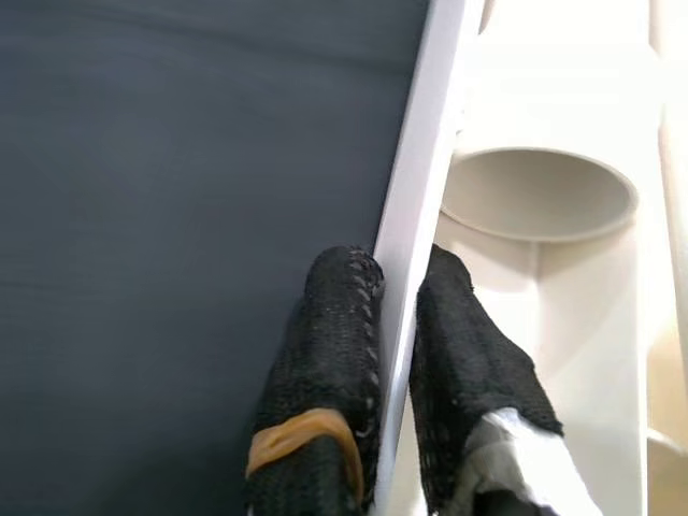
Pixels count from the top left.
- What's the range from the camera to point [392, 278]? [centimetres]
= 8.4
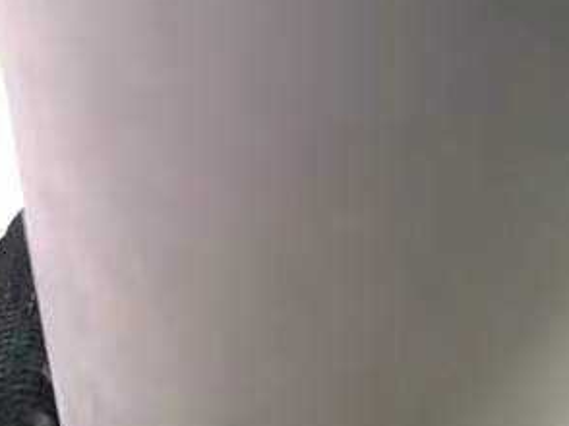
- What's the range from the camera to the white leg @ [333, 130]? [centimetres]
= 4.8
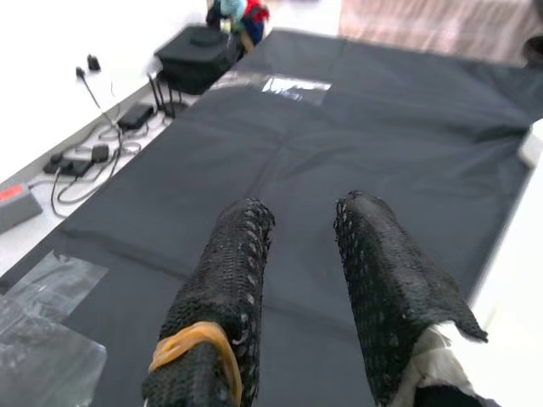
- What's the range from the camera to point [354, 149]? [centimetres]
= 36.0
